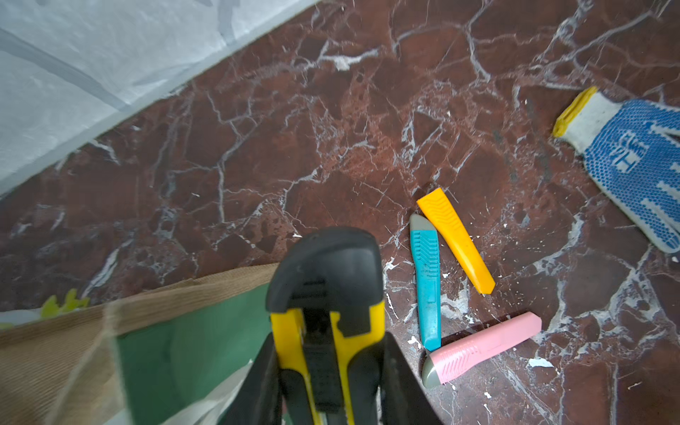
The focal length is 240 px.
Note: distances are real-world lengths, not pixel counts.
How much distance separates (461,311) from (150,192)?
464mm

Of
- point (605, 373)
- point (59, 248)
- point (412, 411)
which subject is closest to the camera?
point (412, 411)

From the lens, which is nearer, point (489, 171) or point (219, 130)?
point (489, 171)

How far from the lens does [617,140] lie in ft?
0.990

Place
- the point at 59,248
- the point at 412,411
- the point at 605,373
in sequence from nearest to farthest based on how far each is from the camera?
1. the point at 412,411
2. the point at 605,373
3. the point at 59,248

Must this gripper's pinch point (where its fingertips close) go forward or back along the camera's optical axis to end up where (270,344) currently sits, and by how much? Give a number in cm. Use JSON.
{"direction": "back", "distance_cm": 1.7}

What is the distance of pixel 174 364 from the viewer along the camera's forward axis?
118mm

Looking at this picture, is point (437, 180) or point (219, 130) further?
point (219, 130)

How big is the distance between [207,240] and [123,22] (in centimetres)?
27.8

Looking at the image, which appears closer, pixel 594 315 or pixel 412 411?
pixel 412 411

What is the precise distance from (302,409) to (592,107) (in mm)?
451

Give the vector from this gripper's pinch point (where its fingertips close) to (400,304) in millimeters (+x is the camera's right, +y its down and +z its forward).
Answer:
(80, 64, 216)

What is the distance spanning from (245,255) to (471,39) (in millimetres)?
429

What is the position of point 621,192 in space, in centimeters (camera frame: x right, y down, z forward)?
(35.6, -2.1, 29.9)

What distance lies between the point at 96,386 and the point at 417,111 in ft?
1.229

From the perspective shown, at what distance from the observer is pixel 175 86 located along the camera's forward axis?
0.370 m

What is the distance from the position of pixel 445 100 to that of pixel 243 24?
0.327 m

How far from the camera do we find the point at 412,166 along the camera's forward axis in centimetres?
32.7

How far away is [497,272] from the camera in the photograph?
30.6 cm

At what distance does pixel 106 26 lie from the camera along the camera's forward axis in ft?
0.962

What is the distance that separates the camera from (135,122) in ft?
1.203

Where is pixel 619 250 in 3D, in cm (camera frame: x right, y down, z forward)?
(35.1, 4.7, 29.7)

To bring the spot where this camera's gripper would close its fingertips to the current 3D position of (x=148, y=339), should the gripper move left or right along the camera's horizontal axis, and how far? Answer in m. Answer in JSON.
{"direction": "left", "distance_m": 0.087}

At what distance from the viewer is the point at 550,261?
30.2 cm

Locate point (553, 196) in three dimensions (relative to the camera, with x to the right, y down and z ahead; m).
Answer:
(0.280, -0.018, 0.309)

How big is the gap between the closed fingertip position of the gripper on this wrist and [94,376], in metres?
0.108

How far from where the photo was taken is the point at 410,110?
33.4cm
